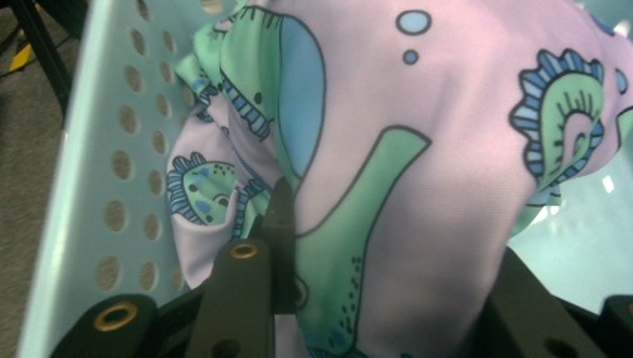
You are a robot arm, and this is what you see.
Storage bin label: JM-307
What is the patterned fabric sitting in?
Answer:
A light blue-green plastic basket
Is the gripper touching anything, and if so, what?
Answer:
Yes, it appears to be touching a pale fabric printed with green and blue sea-creature-like designs.
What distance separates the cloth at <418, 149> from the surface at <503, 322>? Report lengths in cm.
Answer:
3.1 centimetres.
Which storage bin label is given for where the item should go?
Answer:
JM-307
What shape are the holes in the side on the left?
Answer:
They are rounded ovals.
